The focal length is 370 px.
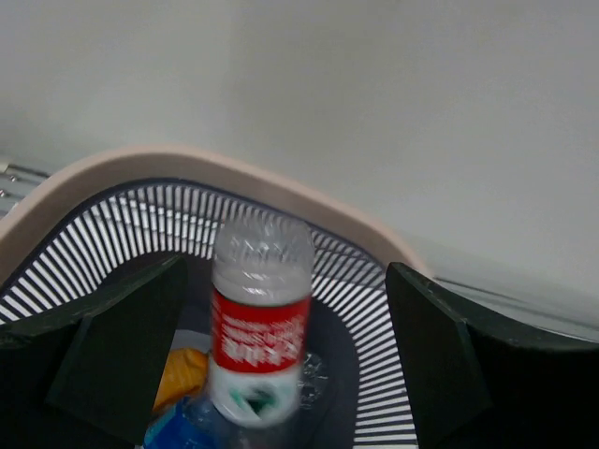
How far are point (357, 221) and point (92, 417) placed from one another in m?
0.174

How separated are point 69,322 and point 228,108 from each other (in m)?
0.340

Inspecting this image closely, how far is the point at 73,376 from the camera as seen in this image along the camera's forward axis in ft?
0.256

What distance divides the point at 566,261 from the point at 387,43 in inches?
17.04

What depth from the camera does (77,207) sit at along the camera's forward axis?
0.207 metres

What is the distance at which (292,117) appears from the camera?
0.385 m

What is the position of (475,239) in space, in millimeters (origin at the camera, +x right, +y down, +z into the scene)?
(250, 17, 518)

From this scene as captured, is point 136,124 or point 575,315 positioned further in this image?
point 575,315

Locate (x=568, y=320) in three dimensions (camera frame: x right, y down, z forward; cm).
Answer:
(49.0, 16.9, 66.3)

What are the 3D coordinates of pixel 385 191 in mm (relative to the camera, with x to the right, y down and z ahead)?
(107, -46, 461)

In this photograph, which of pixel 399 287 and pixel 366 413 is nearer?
pixel 399 287

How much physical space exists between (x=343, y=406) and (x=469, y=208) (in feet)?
0.980

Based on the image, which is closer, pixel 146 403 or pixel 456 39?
pixel 146 403

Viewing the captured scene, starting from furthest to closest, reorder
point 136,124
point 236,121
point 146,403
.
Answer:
point 136,124, point 236,121, point 146,403

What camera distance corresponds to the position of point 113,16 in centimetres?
31.9

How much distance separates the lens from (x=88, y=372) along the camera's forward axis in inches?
3.28

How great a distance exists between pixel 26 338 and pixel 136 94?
1.244 feet

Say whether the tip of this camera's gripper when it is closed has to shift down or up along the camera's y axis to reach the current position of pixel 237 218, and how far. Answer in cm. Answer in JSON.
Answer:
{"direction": "up", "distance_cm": 2.3}

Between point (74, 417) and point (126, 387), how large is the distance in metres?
0.023

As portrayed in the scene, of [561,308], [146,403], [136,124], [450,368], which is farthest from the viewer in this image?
[561,308]

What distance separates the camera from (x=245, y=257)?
28.2 cm

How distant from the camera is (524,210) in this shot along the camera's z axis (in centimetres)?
44.9

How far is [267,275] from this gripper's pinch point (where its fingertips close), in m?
0.130

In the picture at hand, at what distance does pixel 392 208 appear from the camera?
486mm

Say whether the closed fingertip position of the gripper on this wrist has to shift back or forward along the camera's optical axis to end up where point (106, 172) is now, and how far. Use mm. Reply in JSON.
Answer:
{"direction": "forward", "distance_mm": 58}

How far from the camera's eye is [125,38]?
1.100 ft

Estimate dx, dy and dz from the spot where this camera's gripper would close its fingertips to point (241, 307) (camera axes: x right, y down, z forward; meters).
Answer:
(-0.036, 0.041, 0.119)
